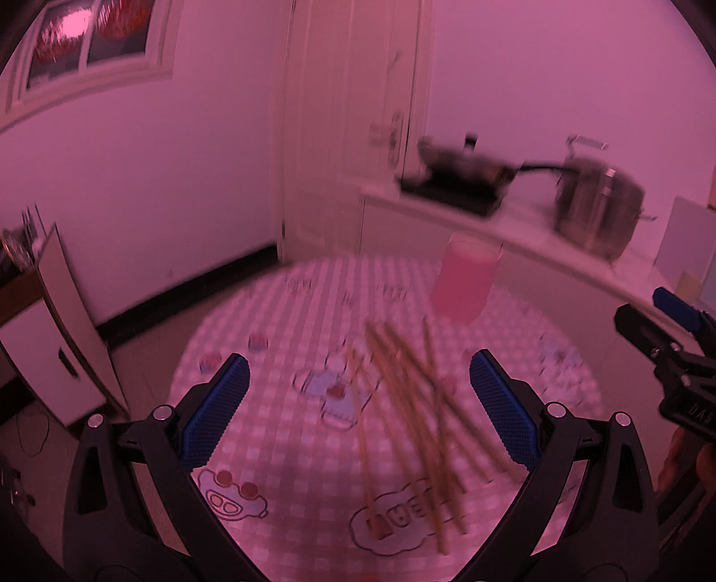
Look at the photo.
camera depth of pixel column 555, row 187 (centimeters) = 79
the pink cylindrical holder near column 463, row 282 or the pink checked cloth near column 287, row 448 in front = pink checked cloth
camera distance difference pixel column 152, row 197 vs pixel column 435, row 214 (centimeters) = 44
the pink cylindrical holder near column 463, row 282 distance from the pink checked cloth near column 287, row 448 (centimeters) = 29
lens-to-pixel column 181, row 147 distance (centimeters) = 110
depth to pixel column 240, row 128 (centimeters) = 132
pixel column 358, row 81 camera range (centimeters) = 107
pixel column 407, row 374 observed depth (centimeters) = 30
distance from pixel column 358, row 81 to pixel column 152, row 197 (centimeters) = 117
